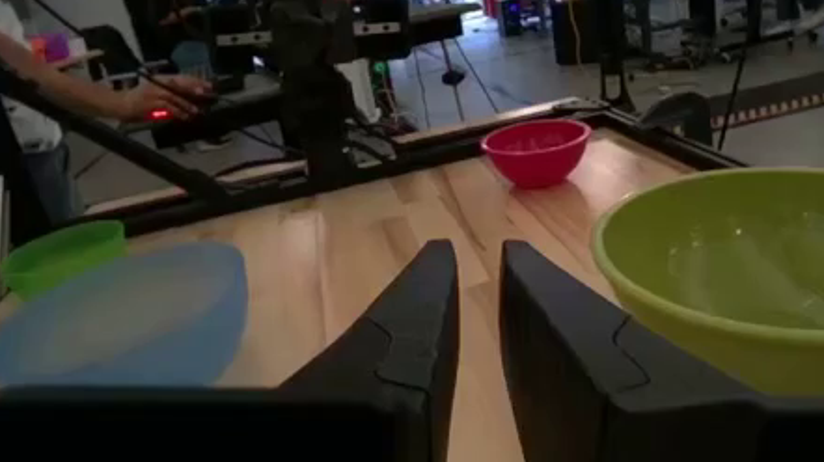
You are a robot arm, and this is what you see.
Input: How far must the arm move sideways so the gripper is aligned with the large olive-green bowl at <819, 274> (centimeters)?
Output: Should be 22.9 cm to the right.
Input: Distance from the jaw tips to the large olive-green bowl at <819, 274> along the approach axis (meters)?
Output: That'd be 0.217 m.
